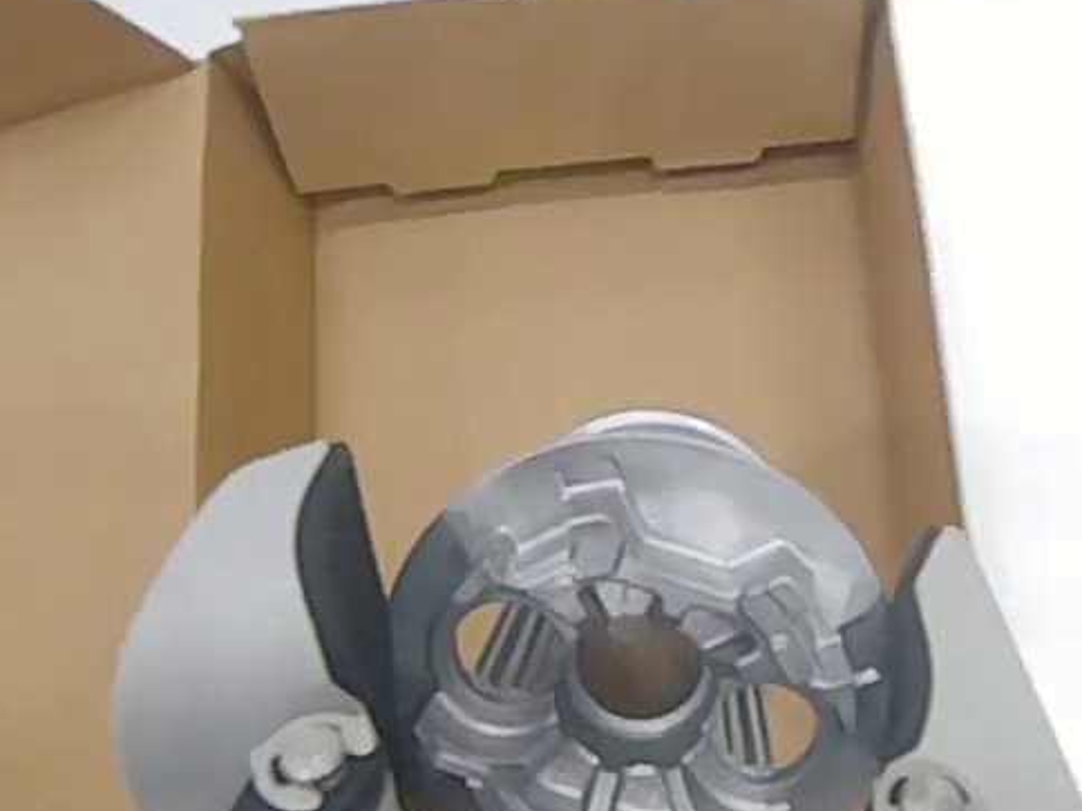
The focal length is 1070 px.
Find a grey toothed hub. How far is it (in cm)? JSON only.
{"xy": [636, 635], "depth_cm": 12.2}
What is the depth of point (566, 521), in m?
0.12
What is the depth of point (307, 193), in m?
0.39
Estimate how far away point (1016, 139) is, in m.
0.37
